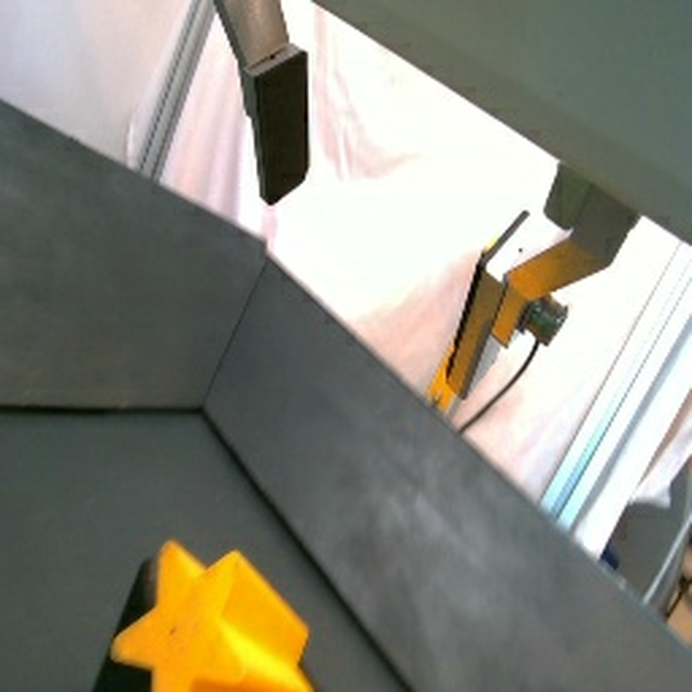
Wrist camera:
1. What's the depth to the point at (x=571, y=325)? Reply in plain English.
The point at (x=571, y=325) has a depth from the camera of 542 mm.
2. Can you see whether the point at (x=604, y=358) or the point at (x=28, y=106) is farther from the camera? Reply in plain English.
Measured from the camera, the farther of the point at (x=604, y=358) and the point at (x=28, y=106) is the point at (x=28, y=106).
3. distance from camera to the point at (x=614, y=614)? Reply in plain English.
The range from the camera to the point at (x=614, y=614) is 401 mm.
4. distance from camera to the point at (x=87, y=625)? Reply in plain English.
The point at (x=87, y=625) has a depth from the camera of 264 mm.
